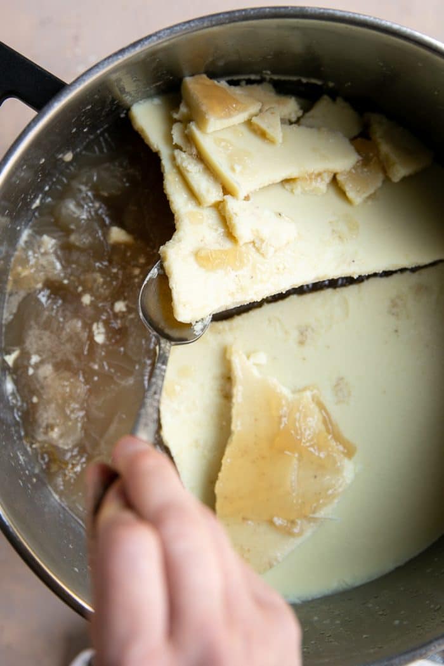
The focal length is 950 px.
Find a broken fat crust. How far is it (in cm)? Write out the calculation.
Position in the image: (273, 191)
Edges: (164, 181), (436, 208)
Span in pixels = sqrt((436 - 164)^2 + (208 - 181)^2) = 273 px
Physical span: about 12.9 cm
Depth = focal length * physical span / span in pixels = 950 * 12.9 / 273 = 44.9 cm
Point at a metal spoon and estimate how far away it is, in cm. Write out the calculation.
Position in the image: (165, 338)
Edges: (151, 442), (160, 261)
Span in pixels = sqrt((160 - 151)^2 + (442 - 261)^2) = 181 px
Physical span: about 8.6 cm
Depth = focal length * physical span / span in pixels = 950 * 8.6 / 181 = 45.1 cm
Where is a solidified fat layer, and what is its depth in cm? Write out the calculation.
Position in the image: (268, 157)
Edges: (200, 156), (356, 153)
Span in pixels = sqrt((356 - 200)^2 + (156 - 153)^2) = 156 px
Physical span: about 7.3 cm
Depth = focal length * physical span / span in pixels = 950 * 7.3 / 156 = 44.5 cm
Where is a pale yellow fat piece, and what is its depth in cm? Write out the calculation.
Position in the image: (277, 461)
Edges: (273, 378), (274, 562)
Span in pixels = sqrt((274 - 273)^2 + (562 - 378)^2) = 184 px
Physical span: about 8.7 cm
Depth = focal length * physical span / span in pixels = 950 * 8.7 / 184 = 44.9 cm
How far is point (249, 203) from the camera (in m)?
0.444
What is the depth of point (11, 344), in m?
0.469
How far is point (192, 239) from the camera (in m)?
0.438
